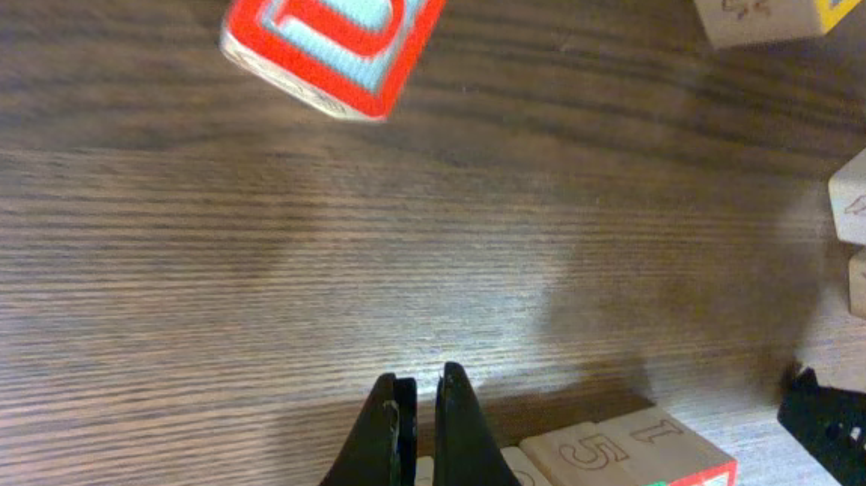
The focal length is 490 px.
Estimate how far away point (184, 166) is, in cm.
10.6
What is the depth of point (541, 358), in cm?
15.4
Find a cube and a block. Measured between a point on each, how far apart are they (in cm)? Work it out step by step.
Cube: pixel (860, 181), depth ~ 17.6 cm
Block: pixel (335, 14), depth ~ 8.2 cm
Difference in the image plane ~ 17.8 cm
Depth difference = 17.6 - 8.2 = 9.4 cm
Distance = sqrt(difference in the image plane**2 + depth difference**2) = sqrt(17.8**2 + 9.4**2) = 20.1 cm
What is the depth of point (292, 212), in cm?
11.6
